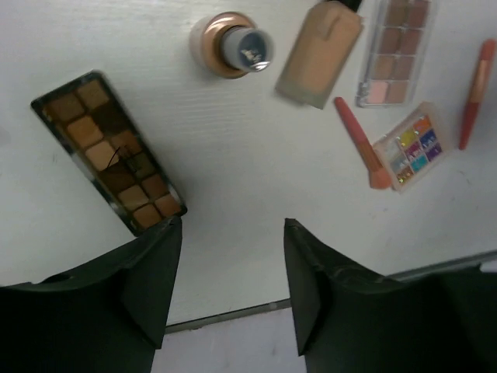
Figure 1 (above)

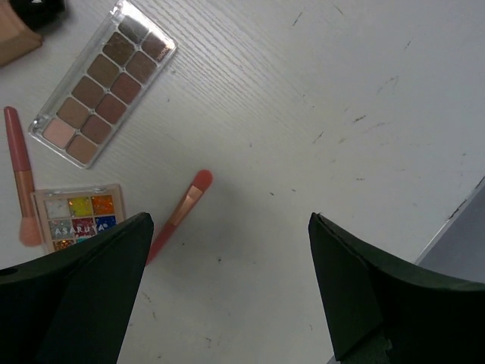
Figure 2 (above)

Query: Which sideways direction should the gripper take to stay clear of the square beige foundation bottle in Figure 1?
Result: left
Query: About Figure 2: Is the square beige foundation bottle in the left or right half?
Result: left
